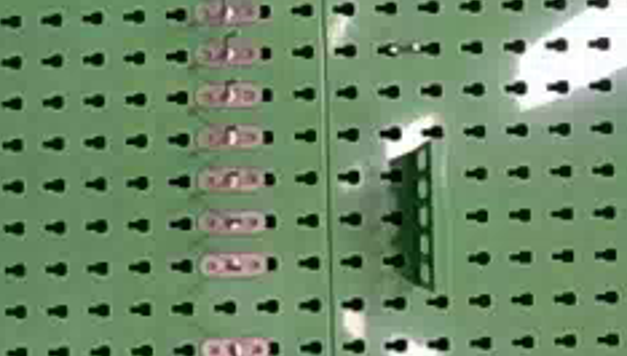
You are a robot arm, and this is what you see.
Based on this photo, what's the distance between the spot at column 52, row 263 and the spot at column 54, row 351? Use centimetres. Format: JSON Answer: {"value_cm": 11.1}
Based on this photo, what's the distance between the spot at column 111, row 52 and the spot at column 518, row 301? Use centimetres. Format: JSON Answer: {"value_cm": 57.5}
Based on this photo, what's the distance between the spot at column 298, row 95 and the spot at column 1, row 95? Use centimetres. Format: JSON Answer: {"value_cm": 36.0}
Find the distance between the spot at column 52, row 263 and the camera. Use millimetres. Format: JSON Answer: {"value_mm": 643}
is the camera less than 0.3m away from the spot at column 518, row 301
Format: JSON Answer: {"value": false}
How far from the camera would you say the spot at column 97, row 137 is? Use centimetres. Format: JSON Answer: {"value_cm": 69.0}
